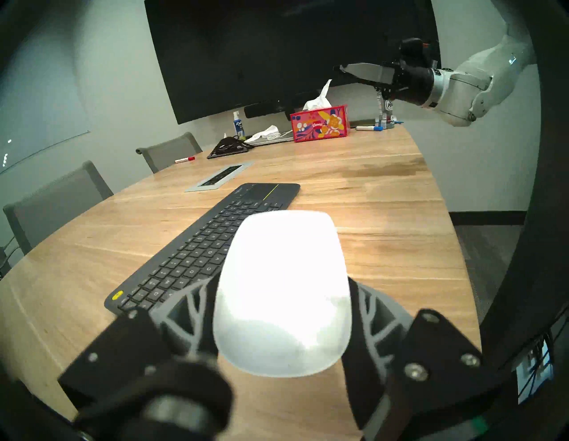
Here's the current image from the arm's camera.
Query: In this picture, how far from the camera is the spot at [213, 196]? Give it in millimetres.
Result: 516 mm.
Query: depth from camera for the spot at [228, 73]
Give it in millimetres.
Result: 1217 mm.
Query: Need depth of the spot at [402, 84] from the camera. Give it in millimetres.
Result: 313 mm.
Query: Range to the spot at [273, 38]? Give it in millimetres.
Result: 1050 mm.
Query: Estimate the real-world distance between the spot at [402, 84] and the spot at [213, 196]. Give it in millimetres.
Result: 444 mm.
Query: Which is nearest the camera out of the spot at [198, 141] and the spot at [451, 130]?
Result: The spot at [451, 130].
